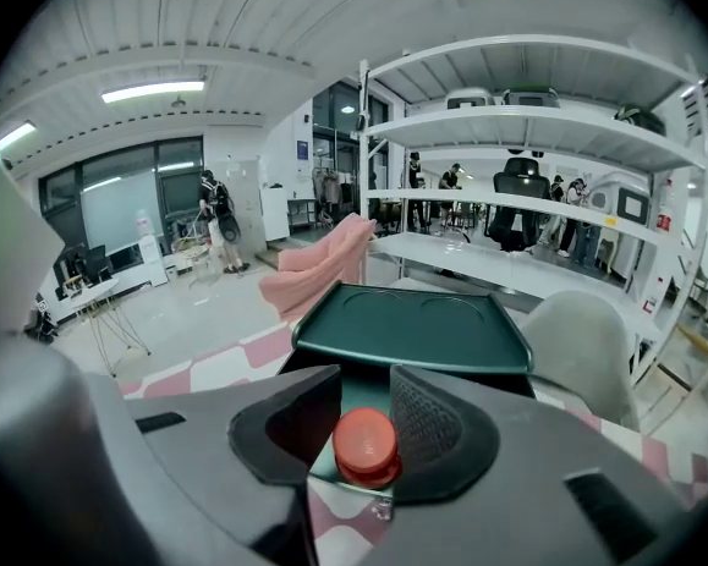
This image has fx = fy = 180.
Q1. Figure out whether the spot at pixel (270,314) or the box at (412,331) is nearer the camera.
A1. the box at (412,331)

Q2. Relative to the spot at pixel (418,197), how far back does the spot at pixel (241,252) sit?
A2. approx. 7.6 feet

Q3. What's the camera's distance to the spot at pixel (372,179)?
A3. approx. 9.2 feet

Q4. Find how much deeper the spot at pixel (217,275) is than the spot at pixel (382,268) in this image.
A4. approx. 2.3 feet

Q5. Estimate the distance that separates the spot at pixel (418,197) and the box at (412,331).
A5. approx. 3.3 feet

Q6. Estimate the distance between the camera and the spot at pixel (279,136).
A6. approx. 11.0 feet

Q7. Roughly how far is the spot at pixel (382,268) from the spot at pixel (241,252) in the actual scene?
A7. approx. 9.2 feet

